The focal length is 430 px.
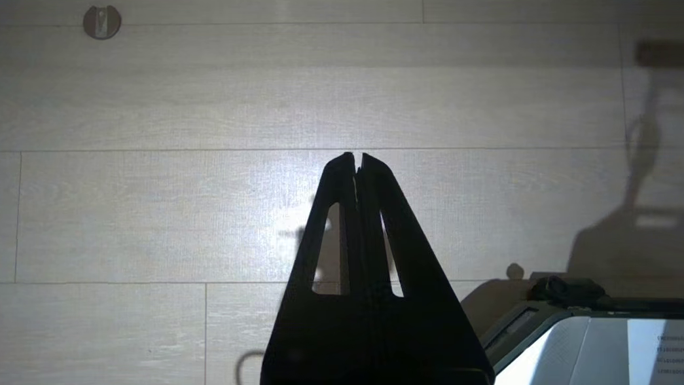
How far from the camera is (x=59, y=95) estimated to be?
2.057 ft

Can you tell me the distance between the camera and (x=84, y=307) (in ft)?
1.994

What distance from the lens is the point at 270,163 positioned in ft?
2.094

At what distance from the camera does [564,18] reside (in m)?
0.679

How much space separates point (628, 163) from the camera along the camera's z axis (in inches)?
26.36

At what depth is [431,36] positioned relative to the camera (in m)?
0.665

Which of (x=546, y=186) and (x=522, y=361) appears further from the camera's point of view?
(x=546, y=186)

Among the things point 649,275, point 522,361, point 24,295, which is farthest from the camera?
point 649,275

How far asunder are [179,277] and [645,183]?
719 mm

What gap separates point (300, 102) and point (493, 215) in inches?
13.36

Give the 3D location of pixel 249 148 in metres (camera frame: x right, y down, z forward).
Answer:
(-0.142, -0.066, 0.638)

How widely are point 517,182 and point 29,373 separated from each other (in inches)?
30.80

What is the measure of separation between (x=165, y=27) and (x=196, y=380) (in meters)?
0.536

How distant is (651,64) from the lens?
68.2 cm

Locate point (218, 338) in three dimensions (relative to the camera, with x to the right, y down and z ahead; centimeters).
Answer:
(-18.2, 21.5, 61.5)

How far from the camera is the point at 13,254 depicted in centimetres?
60.8

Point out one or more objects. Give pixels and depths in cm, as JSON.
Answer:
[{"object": "floor", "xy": [160, 110], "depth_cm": 63.4}]

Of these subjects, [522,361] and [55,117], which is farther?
[55,117]
